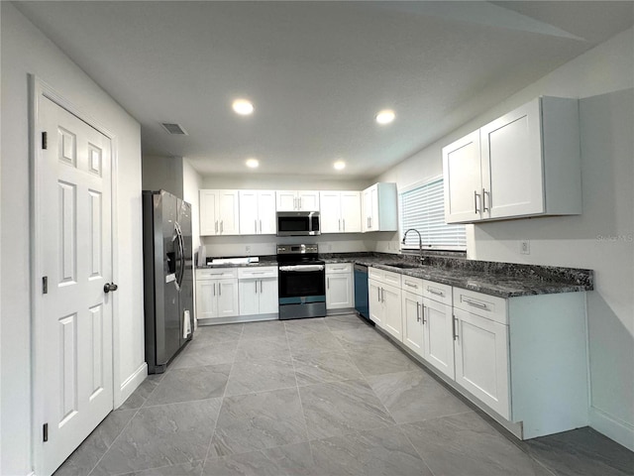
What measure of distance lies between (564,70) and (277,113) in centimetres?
215

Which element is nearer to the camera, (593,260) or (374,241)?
(593,260)

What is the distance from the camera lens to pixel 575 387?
1.65 m

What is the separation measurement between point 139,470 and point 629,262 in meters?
2.99

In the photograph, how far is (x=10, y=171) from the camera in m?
1.22

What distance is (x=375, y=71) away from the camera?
1.81 meters

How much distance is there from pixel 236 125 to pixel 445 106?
77.8 inches

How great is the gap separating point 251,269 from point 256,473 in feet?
9.20

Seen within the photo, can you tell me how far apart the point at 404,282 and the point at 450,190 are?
1009 millimetres

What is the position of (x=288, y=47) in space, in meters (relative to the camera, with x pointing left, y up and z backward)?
(0.17, 1.15, -1.56)

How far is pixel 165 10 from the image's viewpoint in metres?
1.30

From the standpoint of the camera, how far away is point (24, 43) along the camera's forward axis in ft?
4.32

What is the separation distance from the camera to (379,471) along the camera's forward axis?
1.38 m

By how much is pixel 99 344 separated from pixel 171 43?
79.7 inches

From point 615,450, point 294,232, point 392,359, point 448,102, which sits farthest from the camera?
point 294,232

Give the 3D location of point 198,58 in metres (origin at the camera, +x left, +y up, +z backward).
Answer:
(0.75, 1.14, -1.64)

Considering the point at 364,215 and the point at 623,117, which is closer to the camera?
the point at 623,117

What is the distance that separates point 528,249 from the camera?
204 cm

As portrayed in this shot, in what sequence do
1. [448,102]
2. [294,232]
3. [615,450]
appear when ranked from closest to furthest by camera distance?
[615,450] → [448,102] → [294,232]

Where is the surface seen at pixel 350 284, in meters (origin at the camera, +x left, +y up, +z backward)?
(-0.55, -0.76, -4.30)

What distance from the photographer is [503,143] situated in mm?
1872

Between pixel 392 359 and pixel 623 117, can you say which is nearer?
pixel 623 117

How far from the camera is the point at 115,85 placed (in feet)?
6.28
